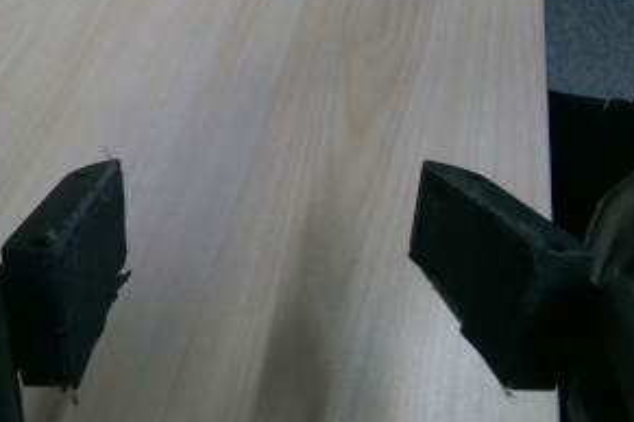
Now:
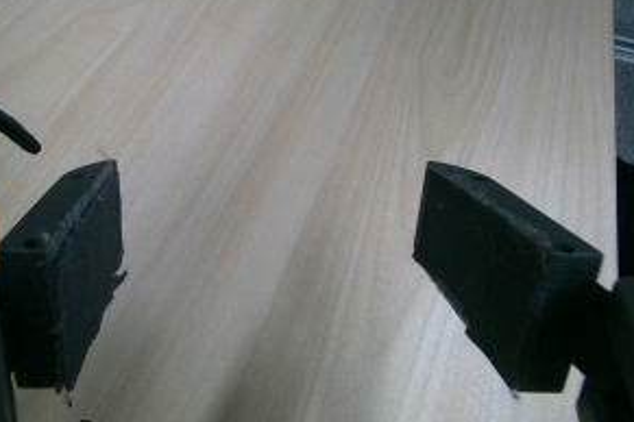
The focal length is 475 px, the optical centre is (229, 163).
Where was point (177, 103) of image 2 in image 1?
[87, 104]
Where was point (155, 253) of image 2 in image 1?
hidden
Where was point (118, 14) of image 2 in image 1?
[19, 11]
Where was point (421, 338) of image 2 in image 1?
[355, 330]
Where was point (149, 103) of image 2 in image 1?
[57, 108]
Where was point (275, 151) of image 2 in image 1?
[194, 145]
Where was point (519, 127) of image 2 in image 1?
[449, 86]
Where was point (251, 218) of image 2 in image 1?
[171, 223]
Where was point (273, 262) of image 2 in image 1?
[197, 268]
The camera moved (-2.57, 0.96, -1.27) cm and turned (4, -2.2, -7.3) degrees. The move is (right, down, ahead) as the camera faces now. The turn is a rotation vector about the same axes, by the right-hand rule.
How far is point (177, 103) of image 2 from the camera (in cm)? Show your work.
Match in image 1: (87, 104)
Lens distortion: small
Without the rotation = (87, 104) rotated by (-4, 2.2, 7.3) degrees = (114, 122)
Disparity in x = 114 - 177 = -63 px
Pixels from centre = 114 - 229 = -115 px
Depth = (focal length * move right - pixels from centre * move ahead) / disparity = (475 * (-2.57) - (-115) * (-1.27)) / (-63) = (-1220.75 - 146.05) / (-63) = -1366.8 / (-63) = 21.7 cm
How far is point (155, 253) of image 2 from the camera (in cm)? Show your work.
Match in image 1: hidden, so can't triangulate
Depth by eye ≈ 17.3 cm
